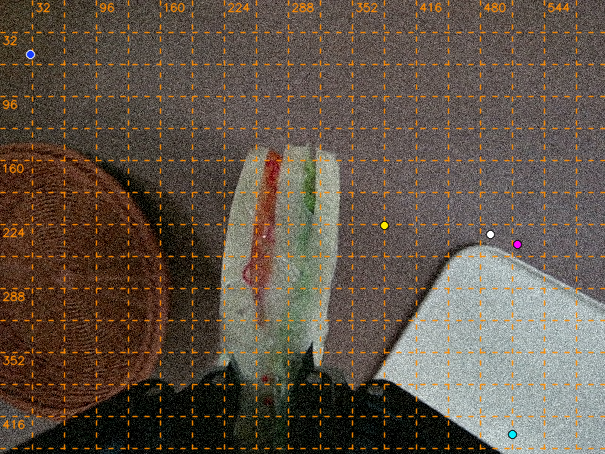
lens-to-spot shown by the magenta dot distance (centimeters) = 32.5
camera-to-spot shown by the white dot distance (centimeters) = 32.9
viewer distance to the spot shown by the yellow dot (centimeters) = 34.9
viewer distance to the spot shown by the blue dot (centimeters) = 40.7
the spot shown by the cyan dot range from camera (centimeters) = 34.3
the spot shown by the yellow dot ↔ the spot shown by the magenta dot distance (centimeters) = 11.8
